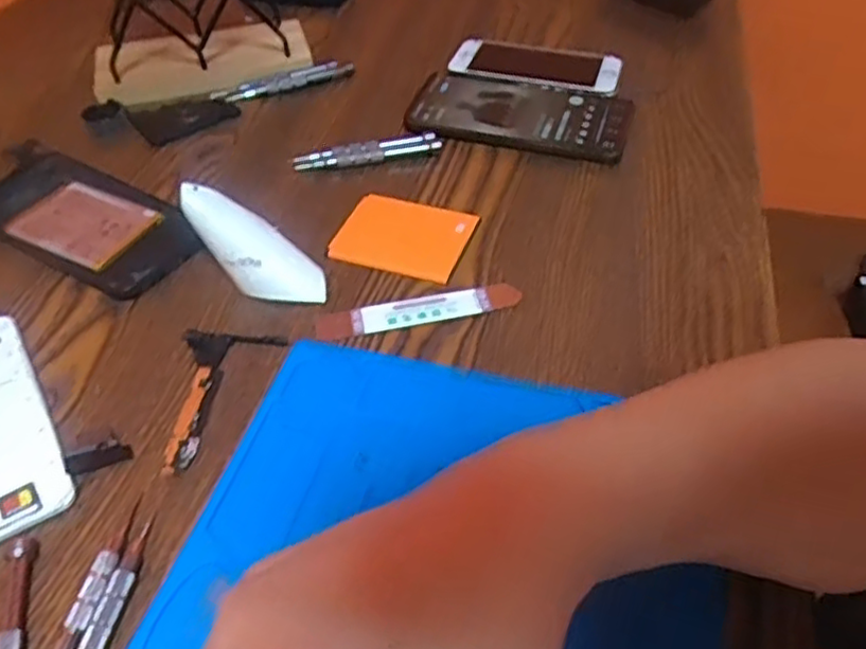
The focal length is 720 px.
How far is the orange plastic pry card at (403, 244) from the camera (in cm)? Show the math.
Edge pixels: (343, 223), (463, 251)
Actual size parallel to the image plane: about 7.8 cm
Size in pixels = sqrt((463 - 343)^2 + (251 - 223)^2) = 123 px
Depth = focal length * actual size / size in pixels = 720 * 7.8 / 123 = 45.7 cm
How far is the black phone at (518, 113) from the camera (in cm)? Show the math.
Edge pixels: (413, 99), (628, 134)
Actual size parallel to the image plane: about 16.4 cm
Size in pixels = sqrt((628 - 413)^2 + (134 - 99)^2) = 218 px
Depth = focal length * actual size / size in pixels = 720 * 16.4 / 218 = 54.2 cm
